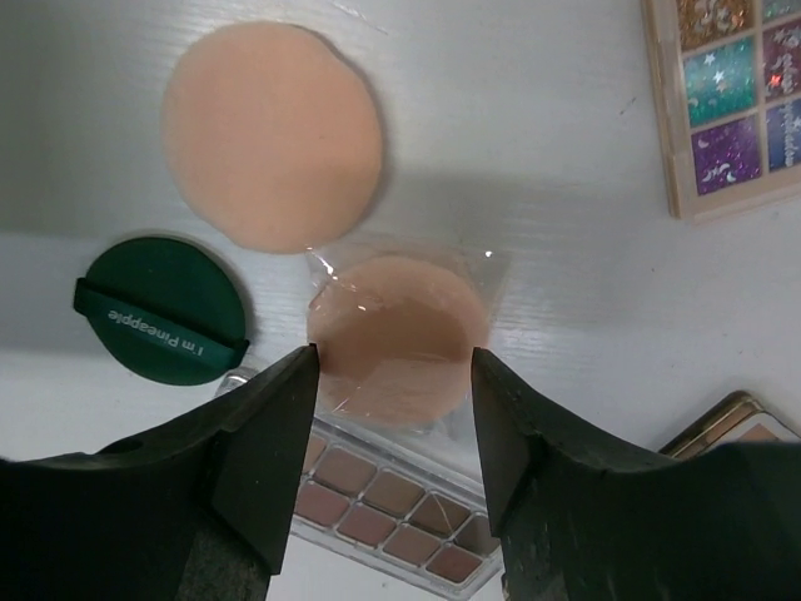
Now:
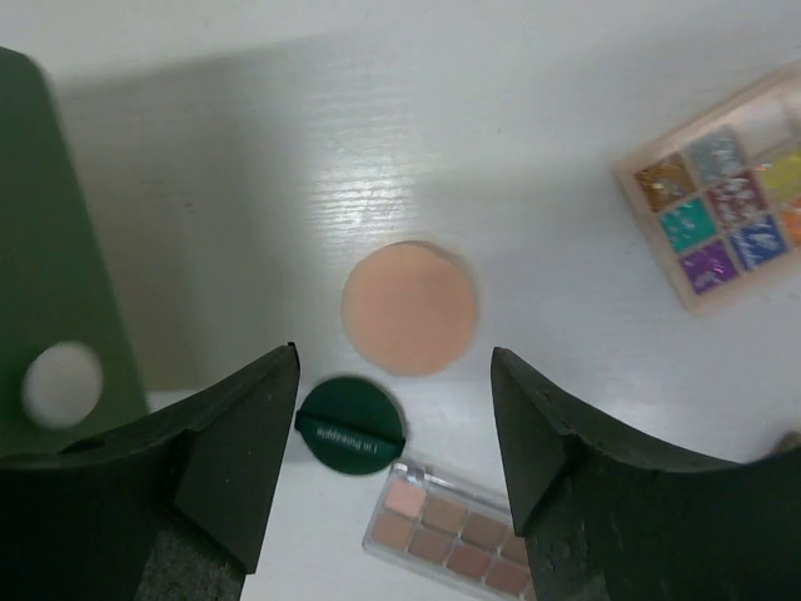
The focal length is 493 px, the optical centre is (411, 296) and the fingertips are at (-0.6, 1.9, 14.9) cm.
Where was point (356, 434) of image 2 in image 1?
[172, 327]
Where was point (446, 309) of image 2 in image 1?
[334, 152]
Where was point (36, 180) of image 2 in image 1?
out of view
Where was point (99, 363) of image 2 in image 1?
out of view
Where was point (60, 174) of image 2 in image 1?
out of view
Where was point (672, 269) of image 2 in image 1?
[679, 149]
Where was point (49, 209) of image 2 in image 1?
out of view
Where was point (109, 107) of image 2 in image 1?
out of view
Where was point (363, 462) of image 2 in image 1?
[182, 368]
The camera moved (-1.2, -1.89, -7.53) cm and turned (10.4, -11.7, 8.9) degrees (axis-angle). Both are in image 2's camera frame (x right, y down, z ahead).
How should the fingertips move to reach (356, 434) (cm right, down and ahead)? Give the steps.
Match in image 1: (172, 327)
Lens distortion: small
With the camera's turn undone = (172, 327) rotated by (-10.4, 11.7, -8.9) degrees = (295, 441)
Parallax in x = 295 − 356 = -61 px
Pixels from centre = 295 − 411 = -116 px
Depth = (focal length × move right − pixels from centre × move ahead) ÷ parallax = (493 × (-1.2) − (-116) × (-7.53)) ÷ (-61) = (-591.6 − 873.48) ÷ (-61) = -1465.08 ÷ (-61) = 24.0 cm
Right of the camera = (x − centre x) × depth ÷ focal length = (356 − 411) × 24.0 ÷ 493 = -2.7 cm
Down from the camera = (y − centre y) × depth ÷ focal length = (434 − 296) × 24.0 ÷ 493 = 6.7 cm
From the fingertips = (right, down, depth) − fingertips = (-2.7, 6.7, 24.0) − (-0.6, 1.9, 14.9) = (-2.1, 4.8, 9.1) cm
Between the fingers? no
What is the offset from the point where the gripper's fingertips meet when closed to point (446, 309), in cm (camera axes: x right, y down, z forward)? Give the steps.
Match in image 1: (334, 152)
Lens distortion: small
With the camera's turn undone = (334, 152) rotated by (-10.4, 11.7, -8.9) degrees = (423, 252)
Parallax in y = 252 − 309 = -57 px
Pixels from centre = 252 − 296 = -44 px
Depth = (focal length × move down − pixels from centre × move ahead) ÷ parallax = (493 × (-1.89) − (-44) × (-7.53)) ÷ (-57) = (-931.77 − 331.32) ÷ (-57) = -1263.09 ÷ (-57) = 22.2 cm
Right of the camera = (x − centre x) × depth ÷ focal length = (446 − 411) × 22.2 ÷ 493 = 1.6 cm
Down from the camera = (y − centre y) × depth ÷ focal length = (309 − 296) × 22.2 ÷ 493 = 0.6 cm
From the fingertips = (right, down, depth) − fingertips = (1.6, 0.6, 22.2) − (-0.6, 1.9, 14.9) = (2.2, -1.3, 7.3) cm
Between the fingers? no
